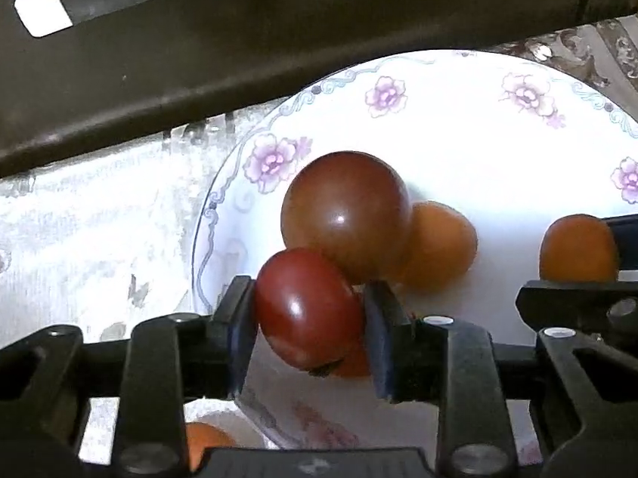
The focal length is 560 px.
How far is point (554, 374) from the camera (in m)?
0.080
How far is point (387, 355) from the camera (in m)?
0.105
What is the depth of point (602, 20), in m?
0.288
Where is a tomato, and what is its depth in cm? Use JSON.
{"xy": [309, 313], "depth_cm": 13.5}
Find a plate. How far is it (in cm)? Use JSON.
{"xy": [503, 139], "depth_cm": 22.8}
